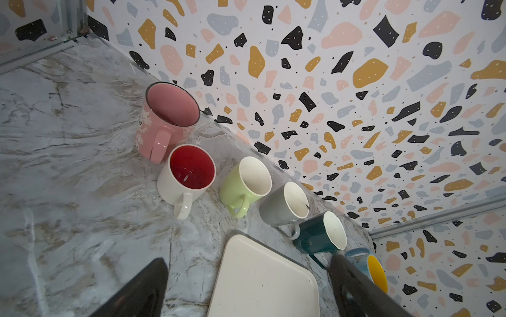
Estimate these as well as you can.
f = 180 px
The red-lined mug at (191, 167) is positioned to the gripper's left.
In the gripper's forward direction, the gap from the tips to the red-lined mug at (191, 167) measures 0.259 m.
